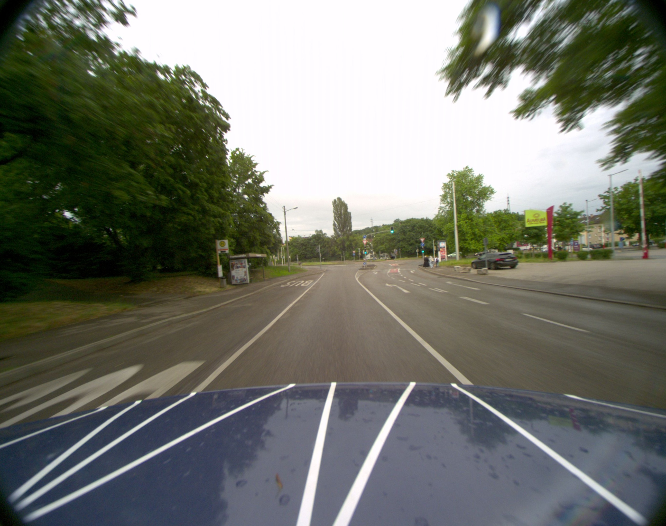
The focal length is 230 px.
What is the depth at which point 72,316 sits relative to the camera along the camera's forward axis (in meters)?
7.68

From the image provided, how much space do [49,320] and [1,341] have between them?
130cm

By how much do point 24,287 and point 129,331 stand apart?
748 cm

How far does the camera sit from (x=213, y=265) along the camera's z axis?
18533mm

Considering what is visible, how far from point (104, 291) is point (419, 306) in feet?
58.0

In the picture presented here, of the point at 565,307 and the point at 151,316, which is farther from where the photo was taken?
the point at 151,316

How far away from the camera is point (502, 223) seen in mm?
72501

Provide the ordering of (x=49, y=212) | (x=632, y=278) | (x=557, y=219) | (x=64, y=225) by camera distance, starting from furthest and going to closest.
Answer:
(x=557, y=219)
(x=64, y=225)
(x=49, y=212)
(x=632, y=278)

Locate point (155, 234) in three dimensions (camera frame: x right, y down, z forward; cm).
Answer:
(-1149, -198, 1501)

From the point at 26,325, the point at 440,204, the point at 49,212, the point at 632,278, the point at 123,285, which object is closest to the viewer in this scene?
the point at 26,325

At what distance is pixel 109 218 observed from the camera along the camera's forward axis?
10.8m

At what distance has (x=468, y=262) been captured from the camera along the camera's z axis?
2920 cm

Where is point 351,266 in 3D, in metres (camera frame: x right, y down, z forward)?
(3.40, 0.12, 45.44)

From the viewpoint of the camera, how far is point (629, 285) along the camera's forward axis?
8.74 metres

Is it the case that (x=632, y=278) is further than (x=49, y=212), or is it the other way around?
(x=49, y=212)

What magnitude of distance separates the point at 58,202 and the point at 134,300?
7.90 meters

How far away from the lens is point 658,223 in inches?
1477

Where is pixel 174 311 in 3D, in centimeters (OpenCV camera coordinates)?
(-633, 180, 927)

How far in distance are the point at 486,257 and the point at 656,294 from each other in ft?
33.4

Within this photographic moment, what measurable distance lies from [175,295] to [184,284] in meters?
1.84

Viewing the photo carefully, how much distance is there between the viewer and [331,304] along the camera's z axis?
31.1ft

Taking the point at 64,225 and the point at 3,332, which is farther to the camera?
the point at 64,225

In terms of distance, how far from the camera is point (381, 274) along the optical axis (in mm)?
24483
